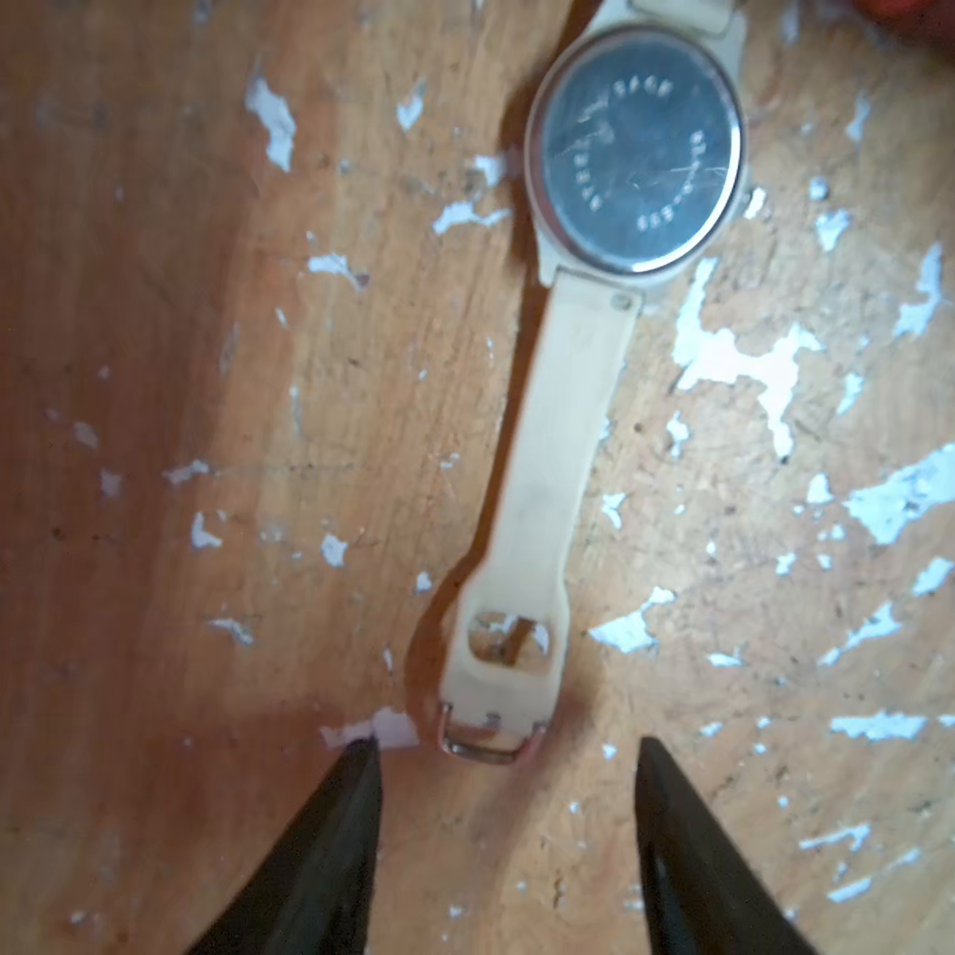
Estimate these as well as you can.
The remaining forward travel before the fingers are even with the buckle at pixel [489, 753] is 0.9 cm.
